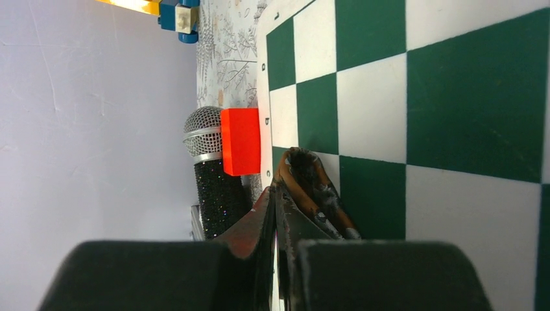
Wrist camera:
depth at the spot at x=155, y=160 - 56 centimetres.
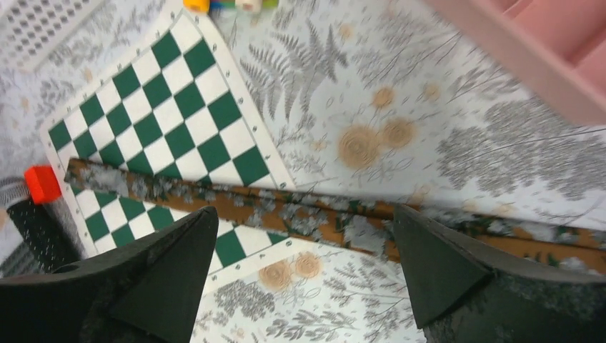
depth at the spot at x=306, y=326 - 35 centimetres.
